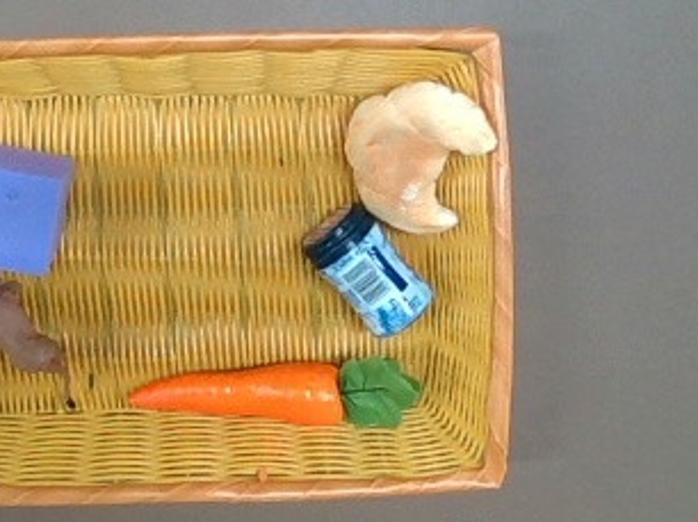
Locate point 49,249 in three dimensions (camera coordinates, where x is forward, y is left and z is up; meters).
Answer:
(0.512, 0.179, 0.007)

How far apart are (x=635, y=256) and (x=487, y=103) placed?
0.170 m

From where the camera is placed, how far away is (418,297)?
1.857 feet

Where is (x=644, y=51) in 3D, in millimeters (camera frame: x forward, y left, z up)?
(590, -189, 136)

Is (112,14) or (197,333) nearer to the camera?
(112,14)

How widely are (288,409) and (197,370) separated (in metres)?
0.068

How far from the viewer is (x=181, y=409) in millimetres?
588

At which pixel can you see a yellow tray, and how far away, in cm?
[172,49], 49.1 cm

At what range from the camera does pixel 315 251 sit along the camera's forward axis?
554 mm

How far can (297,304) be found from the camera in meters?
0.593

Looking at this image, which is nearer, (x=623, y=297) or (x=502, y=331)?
(x=502, y=331)

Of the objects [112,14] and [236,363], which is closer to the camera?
[112,14]

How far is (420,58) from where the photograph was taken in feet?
1.716

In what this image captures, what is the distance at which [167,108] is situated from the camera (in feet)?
1.820

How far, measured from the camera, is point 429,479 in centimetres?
57.2

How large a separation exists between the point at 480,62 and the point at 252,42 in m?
0.134

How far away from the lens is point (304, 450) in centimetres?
58.0

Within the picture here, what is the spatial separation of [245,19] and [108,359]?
24.4 centimetres
